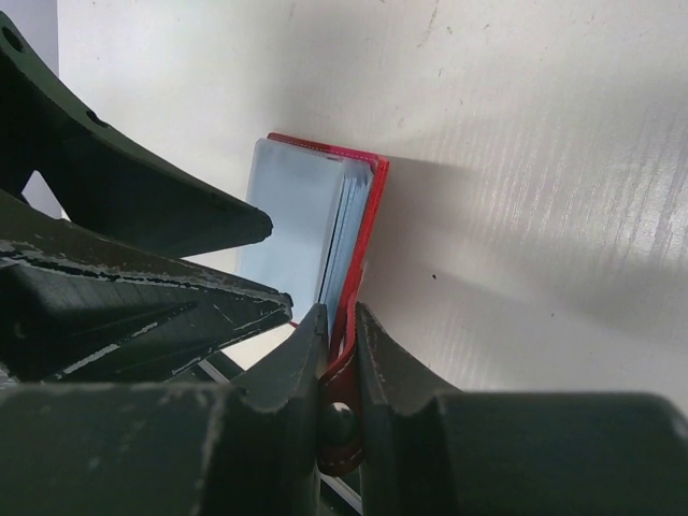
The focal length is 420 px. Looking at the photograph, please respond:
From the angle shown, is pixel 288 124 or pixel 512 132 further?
pixel 288 124

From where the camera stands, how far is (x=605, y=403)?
33 mm

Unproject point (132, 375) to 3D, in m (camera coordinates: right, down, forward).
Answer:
(-0.071, 0.037, 0.139)

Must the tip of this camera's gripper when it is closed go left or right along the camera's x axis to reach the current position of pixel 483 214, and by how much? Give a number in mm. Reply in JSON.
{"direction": "right", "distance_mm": 54}

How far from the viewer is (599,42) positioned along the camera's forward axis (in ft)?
0.423

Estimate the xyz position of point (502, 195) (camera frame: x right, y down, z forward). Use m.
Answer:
(0.058, -0.025, 0.154)

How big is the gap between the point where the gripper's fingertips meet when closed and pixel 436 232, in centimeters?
5.6

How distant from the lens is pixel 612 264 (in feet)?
0.429

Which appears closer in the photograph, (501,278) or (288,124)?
(501,278)

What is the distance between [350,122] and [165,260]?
11.8 centimetres

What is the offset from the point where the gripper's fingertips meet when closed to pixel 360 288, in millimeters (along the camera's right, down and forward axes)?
(9, -5, 59)

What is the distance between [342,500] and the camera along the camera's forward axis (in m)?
0.234

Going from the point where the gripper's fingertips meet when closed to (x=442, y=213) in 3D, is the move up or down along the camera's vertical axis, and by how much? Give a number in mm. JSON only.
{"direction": "up", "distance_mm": 38}

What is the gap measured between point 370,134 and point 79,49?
499 mm

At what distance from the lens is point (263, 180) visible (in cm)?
23.9

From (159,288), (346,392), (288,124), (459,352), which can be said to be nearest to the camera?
(346,392)

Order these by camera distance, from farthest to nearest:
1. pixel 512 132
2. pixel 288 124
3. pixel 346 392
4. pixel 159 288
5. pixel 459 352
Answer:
pixel 288 124 → pixel 459 352 → pixel 512 132 → pixel 159 288 → pixel 346 392

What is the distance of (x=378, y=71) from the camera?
0.623 feet

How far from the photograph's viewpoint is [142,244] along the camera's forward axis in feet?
0.592

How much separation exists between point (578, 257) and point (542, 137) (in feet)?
0.140

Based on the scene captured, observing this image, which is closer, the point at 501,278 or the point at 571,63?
the point at 571,63

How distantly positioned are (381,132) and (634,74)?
0.098m

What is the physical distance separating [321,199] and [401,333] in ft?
0.251

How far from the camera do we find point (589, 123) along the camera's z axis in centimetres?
13.2

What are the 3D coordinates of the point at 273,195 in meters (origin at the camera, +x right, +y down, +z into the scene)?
(-0.040, -0.038, 0.235)

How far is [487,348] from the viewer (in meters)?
0.163

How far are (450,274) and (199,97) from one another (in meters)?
0.238
